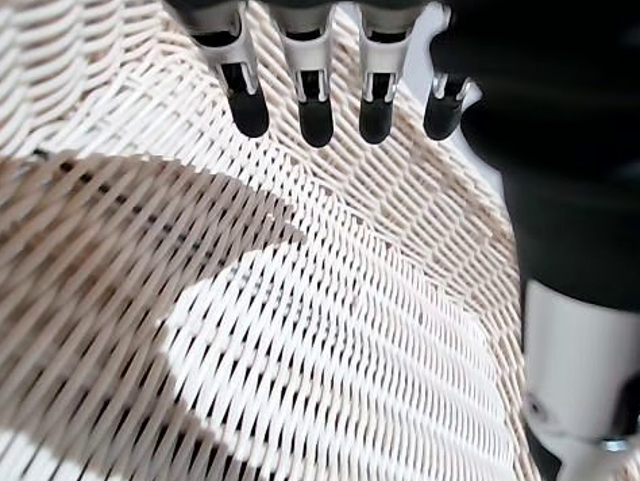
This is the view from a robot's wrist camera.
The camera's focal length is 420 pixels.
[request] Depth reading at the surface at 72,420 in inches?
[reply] 4
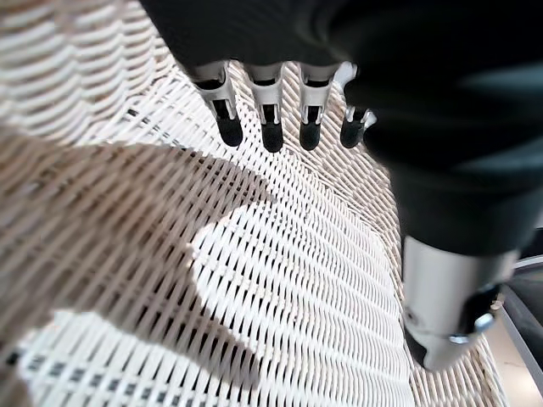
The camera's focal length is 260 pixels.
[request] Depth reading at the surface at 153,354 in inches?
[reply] 4
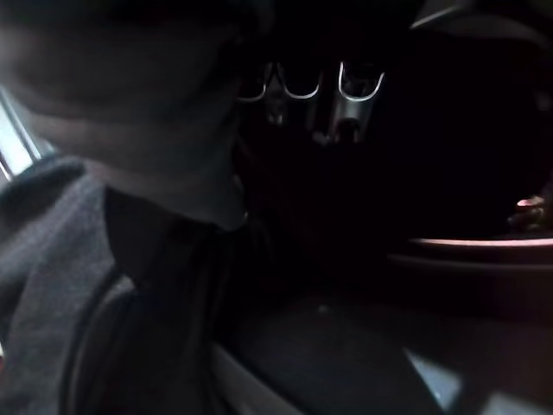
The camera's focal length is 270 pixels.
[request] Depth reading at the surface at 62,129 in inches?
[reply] 3
